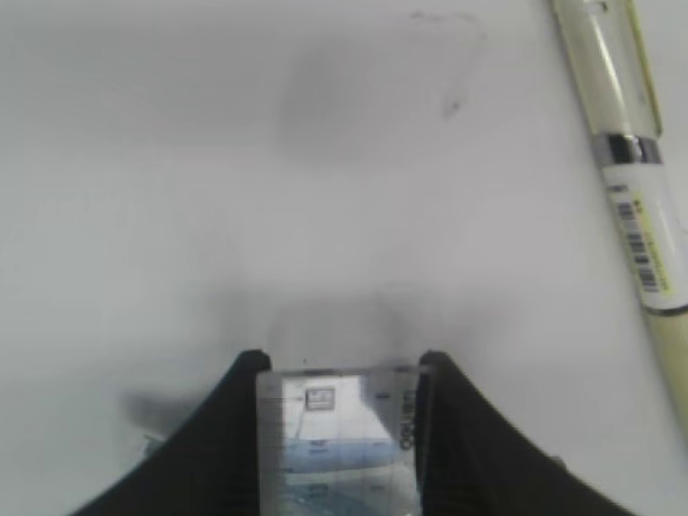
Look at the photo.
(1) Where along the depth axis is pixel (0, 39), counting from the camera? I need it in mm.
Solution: 113 millimetres
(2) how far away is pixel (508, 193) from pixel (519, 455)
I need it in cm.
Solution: 6.3 centimetres
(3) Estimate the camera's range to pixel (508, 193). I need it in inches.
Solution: 5.1 inches
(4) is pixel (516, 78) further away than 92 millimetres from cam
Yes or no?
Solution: Yes
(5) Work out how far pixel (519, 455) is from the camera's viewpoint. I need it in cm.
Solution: 8.2 centimetres
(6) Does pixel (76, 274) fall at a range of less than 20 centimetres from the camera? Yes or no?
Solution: Yes
